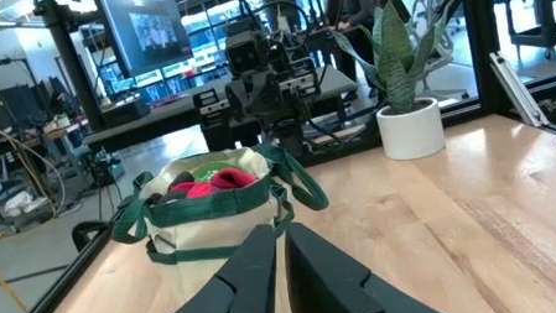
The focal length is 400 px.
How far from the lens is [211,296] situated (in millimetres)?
65

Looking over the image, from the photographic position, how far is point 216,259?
31.1 centimetres

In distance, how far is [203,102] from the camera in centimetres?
59.3

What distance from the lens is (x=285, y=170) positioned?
35.2cm

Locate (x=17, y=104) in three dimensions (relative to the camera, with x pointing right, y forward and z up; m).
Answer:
(-2.939, 4.252, 0.593)

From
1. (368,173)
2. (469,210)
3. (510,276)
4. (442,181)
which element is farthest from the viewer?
(368,173)

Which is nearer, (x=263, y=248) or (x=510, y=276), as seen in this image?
(x=263, y=248)

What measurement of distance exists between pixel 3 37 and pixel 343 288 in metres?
6.243

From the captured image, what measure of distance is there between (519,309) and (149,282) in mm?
405

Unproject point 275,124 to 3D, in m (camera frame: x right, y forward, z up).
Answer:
(-0.007, 0.766, 0.061)

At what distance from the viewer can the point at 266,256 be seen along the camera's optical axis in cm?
8.4

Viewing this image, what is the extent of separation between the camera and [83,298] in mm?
518

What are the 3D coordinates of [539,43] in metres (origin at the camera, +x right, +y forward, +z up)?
(2.142, 3.545, 0.928)

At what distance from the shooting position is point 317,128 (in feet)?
2.528

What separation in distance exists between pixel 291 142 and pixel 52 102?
4.859 metres

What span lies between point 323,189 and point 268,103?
0.569ft

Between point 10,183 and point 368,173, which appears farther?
point 10,183

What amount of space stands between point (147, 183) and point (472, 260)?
0.325 m

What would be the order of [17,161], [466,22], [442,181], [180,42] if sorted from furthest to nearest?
1. [17,161]
2. [180,42]
3. [466,22]
4. [442,181]

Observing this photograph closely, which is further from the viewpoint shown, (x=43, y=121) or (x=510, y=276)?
(x=43, y=121)

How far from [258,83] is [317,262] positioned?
1.601ft

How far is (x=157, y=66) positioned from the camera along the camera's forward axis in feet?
3.878

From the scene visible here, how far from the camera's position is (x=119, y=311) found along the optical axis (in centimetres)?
46.4
